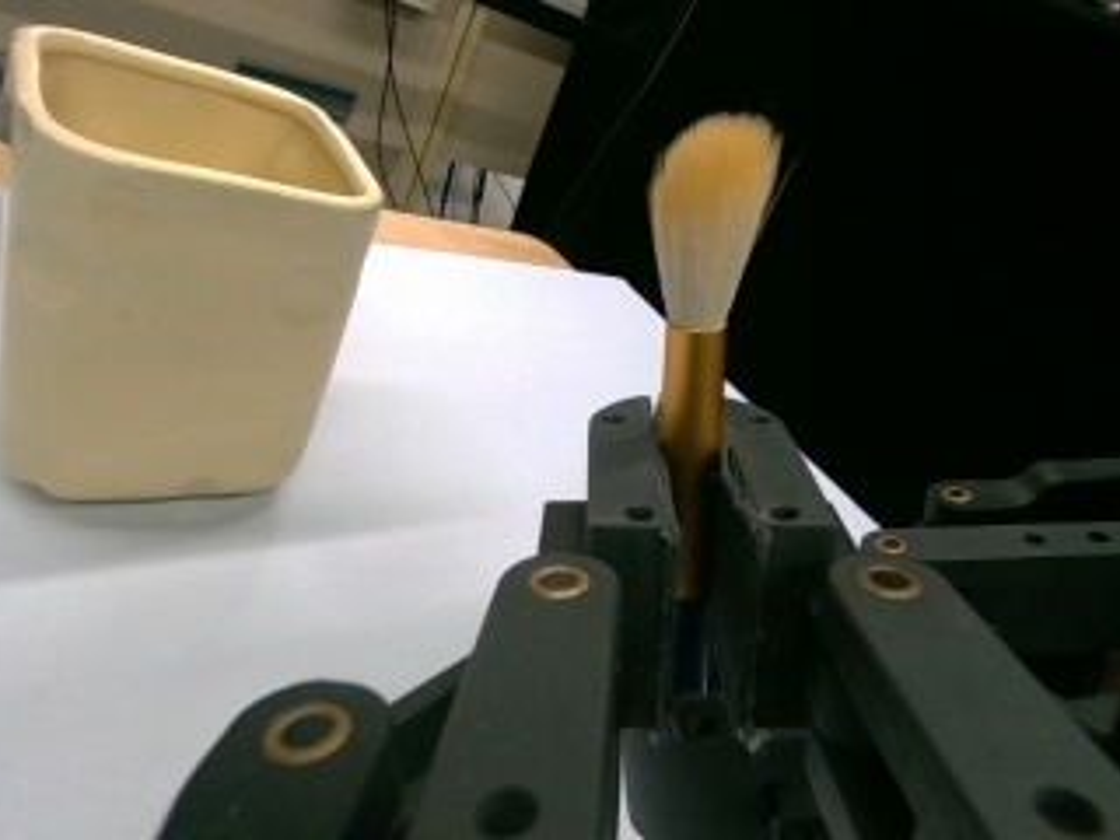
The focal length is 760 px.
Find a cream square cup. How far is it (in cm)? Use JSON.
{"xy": [190, 197], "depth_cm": 17.2}
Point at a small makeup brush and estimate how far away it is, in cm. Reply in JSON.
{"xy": [712, 183], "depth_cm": 8.8}
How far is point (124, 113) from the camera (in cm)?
22.1
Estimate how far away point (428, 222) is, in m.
0.539
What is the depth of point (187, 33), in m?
1.223
